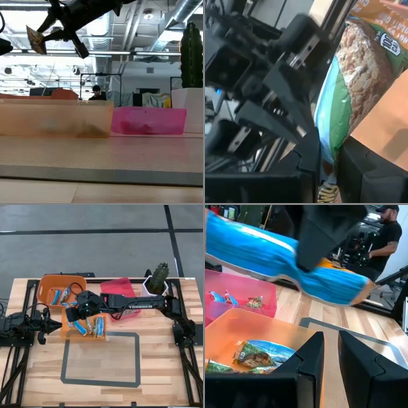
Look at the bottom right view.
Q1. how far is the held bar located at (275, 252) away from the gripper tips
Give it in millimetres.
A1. 64 mm

